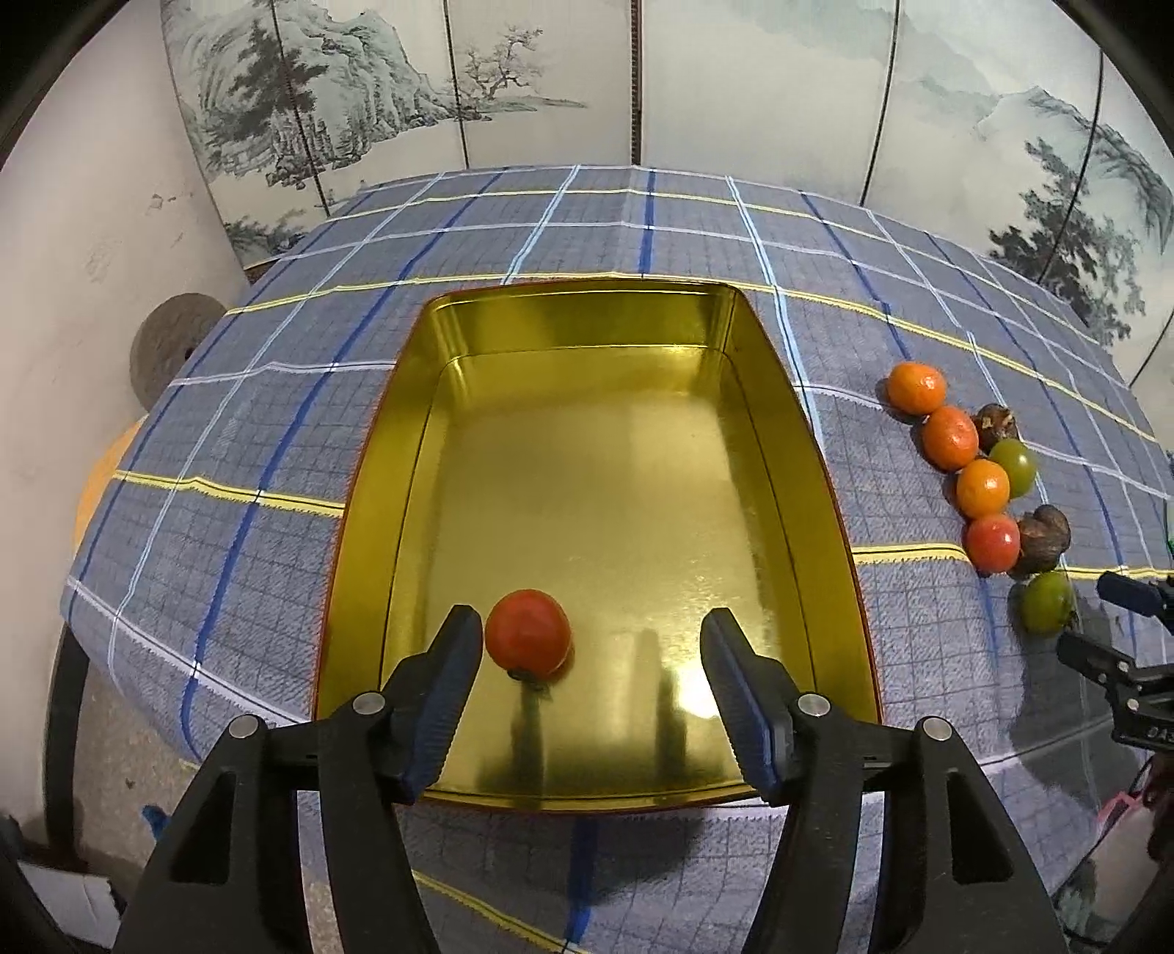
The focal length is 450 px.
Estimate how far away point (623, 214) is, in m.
0.387
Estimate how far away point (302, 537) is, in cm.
19.8
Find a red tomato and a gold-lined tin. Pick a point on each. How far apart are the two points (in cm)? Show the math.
Red tomato: at (529, 633), depth ≈ 14.5 cm
Gold-lined tin: at (573, 323), depth ≈ 24.5 cm
Gap in the image plane ≈ 14.5 cm
Depth gap = 24.5 − 14.5 = 10.0 cm
Total distance = √(gap in the image plane² + depth gap²) = √(14.5² + 10.0²) = 17.6 cm
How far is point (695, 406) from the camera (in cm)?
23.5
